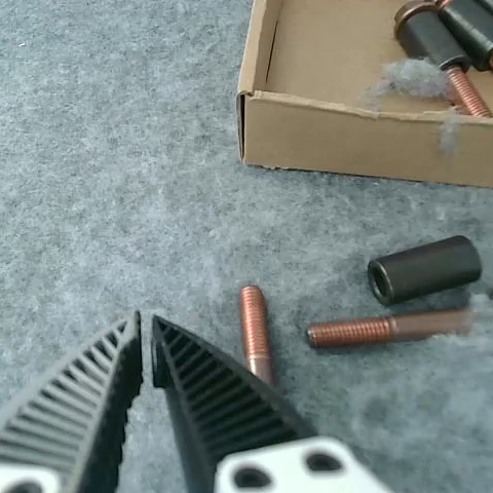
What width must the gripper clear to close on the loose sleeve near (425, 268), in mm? 16
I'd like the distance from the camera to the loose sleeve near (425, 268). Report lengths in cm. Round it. 16
